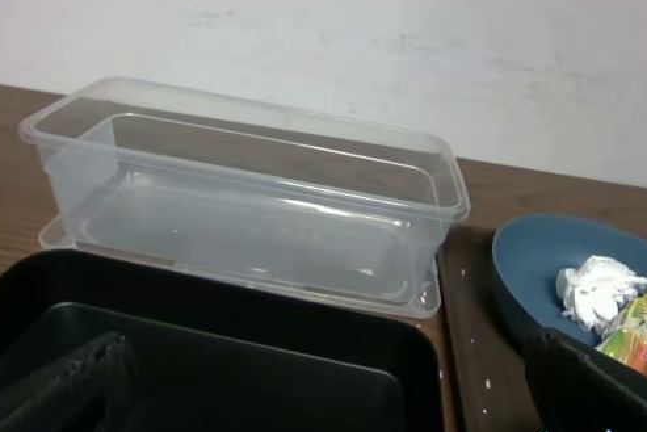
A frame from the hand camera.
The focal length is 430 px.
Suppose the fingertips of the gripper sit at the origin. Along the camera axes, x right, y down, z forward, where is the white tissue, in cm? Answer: [22.4, 3.5, 25.1]
